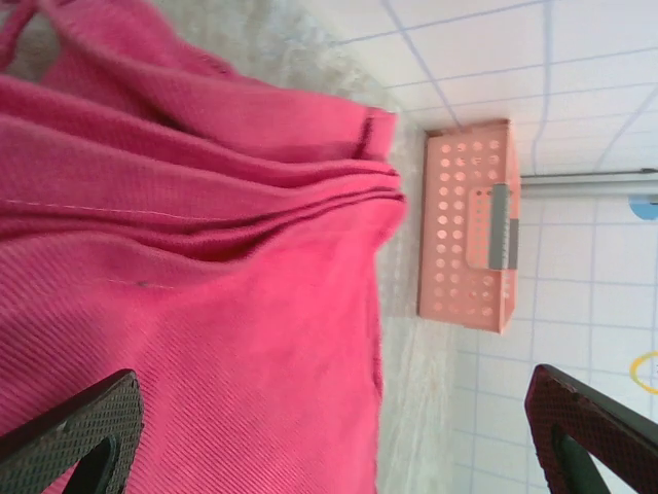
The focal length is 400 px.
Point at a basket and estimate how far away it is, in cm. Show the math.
Location: (469, 247)
Edge pixels: (465, 325), (475, 125)
Apparent size = sqrt((475 - 465)**2 + (325 - 125)**2) = 200 px
Real size ~ 19.8 cm
Distance = focal length * real size / apparent size = 400 * 19.8 / 200 = 39.6 cm
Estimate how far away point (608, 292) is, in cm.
63.2
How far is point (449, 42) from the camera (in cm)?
24.4
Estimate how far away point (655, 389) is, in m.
0.605
